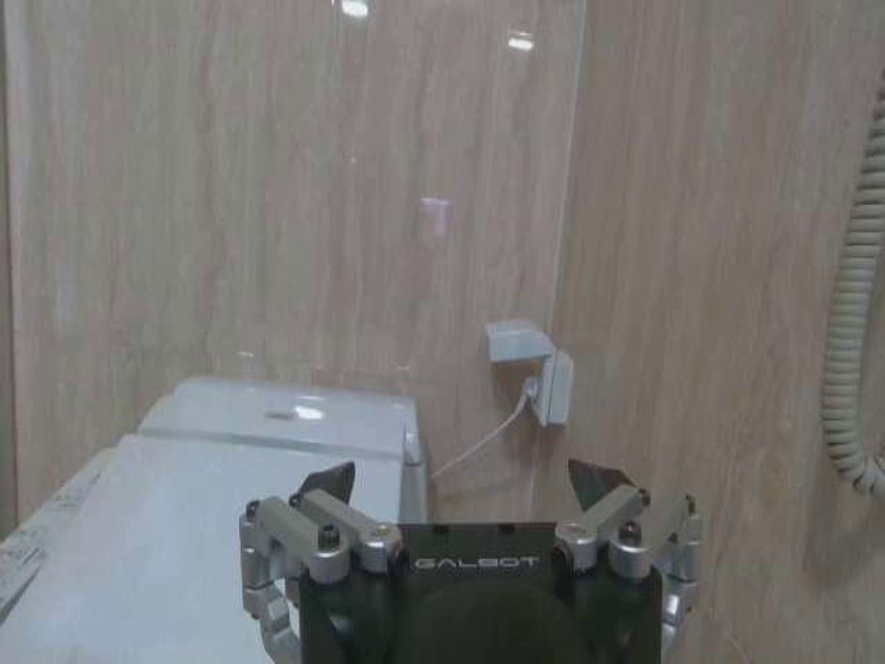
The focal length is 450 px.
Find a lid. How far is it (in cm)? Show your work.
Pixel: (367, 425)
Edge pixels: (158, 403), (416, 431)
Size in pixels = √((416 - 158)² + (431 - 403)²) = 260 px
Real size ≈ 39.2 cm
Distance from the camera = focal length × real size / size in pixels = 450 × 39.2 / 260 = 67.8 cm
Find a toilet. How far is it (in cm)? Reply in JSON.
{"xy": [140, 584], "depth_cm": 47.0}
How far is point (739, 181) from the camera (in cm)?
44.4
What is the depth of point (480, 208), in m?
0.909
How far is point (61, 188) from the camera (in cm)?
86.0
